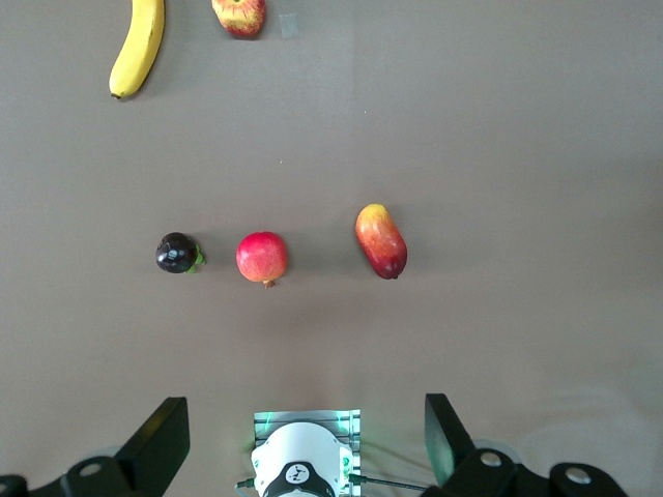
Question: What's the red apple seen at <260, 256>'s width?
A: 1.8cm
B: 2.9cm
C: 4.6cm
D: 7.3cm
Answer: D

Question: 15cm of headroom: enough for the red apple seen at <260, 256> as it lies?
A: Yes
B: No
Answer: A

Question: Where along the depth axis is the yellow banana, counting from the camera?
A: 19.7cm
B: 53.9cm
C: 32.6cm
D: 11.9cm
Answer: B

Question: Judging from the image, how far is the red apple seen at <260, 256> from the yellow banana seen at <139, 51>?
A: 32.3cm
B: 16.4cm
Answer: A

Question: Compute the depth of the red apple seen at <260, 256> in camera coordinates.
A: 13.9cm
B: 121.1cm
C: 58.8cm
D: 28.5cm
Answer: C

